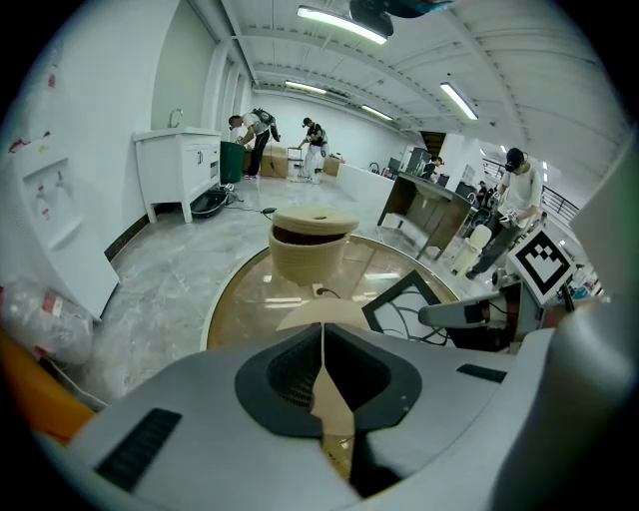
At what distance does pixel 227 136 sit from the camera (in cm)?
266.1

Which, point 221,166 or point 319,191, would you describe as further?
point 319,191

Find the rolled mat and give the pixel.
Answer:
[312,245]

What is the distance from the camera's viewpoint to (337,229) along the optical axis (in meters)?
0.27

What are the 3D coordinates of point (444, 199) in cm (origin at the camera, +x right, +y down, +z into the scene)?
(144.4, -62.0, 141.7)

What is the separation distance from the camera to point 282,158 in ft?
9.77

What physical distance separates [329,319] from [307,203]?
1.86 metres

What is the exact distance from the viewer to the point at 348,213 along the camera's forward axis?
7.110 feet

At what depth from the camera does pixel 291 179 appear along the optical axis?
10.698 feet

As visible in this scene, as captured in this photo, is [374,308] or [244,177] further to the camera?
[244,177]

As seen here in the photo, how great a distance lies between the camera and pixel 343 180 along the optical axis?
3.43m

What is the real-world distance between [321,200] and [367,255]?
80.52 inches

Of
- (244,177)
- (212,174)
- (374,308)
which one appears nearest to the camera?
(374,308)

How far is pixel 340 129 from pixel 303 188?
378.2cm

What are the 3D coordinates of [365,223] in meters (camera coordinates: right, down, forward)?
(0.623, -0.403, 2.011)

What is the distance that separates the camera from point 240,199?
68.82 inches

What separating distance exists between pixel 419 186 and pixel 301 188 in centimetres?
204.1

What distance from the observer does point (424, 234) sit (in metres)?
1.58
